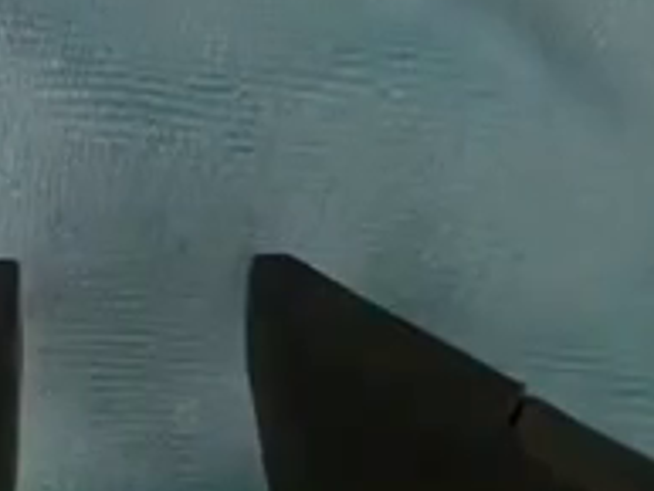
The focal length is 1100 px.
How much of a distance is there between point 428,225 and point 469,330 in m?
0.013

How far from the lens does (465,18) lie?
0.402 feet

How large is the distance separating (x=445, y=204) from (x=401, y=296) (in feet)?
0.037

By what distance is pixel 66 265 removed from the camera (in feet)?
0.394

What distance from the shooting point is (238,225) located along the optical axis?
12.3 centimetres

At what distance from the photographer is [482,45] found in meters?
0.124

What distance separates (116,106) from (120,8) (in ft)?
0.035

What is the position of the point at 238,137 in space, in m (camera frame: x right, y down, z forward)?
(-0.010, -0.012, 0.121)

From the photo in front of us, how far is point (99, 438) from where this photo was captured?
0.123m

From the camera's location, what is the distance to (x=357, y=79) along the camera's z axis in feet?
0.400

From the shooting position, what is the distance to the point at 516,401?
81mm

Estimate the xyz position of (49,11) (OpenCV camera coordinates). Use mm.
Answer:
(-30, -25, 114)

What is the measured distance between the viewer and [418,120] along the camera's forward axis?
124 mm

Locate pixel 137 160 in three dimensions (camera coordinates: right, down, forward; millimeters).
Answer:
(-21, -9, 119)

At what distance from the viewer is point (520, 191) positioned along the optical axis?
0.421 feet

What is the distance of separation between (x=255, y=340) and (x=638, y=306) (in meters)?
0.049
